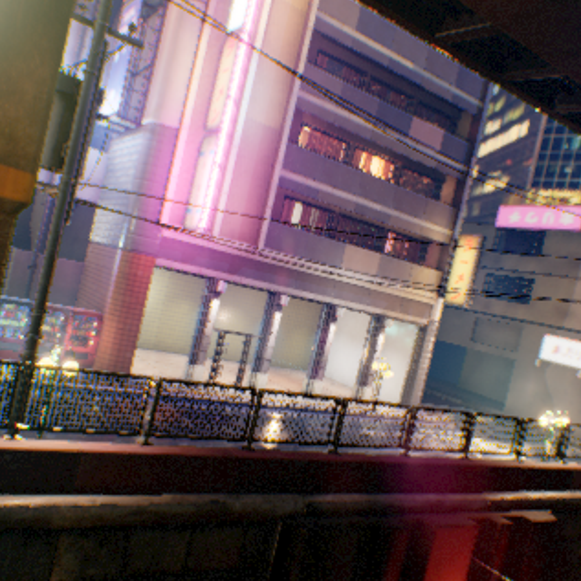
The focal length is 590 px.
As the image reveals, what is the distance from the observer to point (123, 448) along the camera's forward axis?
10.5 meters

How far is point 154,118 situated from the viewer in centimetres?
2083

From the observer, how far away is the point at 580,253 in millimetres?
33549

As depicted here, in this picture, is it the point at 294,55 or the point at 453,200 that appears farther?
the point at 453,200

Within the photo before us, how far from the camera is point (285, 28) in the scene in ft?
74.2

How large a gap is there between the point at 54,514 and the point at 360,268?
59.8ft

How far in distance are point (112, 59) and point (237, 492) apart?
19.4 m

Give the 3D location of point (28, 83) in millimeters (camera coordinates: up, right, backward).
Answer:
(2284, -2892, -6612)

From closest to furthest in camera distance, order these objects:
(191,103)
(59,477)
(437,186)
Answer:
1. (59,477)
2. (191,103)
3. (437,186)

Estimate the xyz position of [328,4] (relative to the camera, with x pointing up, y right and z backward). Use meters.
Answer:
(11.18, 1.54, -23.28)

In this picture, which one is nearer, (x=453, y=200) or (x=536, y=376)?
(x=453, y=200)

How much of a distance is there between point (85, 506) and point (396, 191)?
66.0 feet

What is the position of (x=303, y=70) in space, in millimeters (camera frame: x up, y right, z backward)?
(8456, 525, -22862)

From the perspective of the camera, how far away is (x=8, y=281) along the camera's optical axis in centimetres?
2364

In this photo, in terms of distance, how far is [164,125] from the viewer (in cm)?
2075

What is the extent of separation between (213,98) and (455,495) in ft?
49.8

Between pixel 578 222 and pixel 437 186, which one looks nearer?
pixel 437 186

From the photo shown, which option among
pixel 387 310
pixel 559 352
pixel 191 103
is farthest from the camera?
pixel 559 352

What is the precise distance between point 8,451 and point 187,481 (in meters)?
3.25

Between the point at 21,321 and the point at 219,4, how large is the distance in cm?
1298

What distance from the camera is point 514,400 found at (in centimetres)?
3521

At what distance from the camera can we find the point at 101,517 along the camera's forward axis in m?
9.89

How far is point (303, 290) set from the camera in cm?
2455
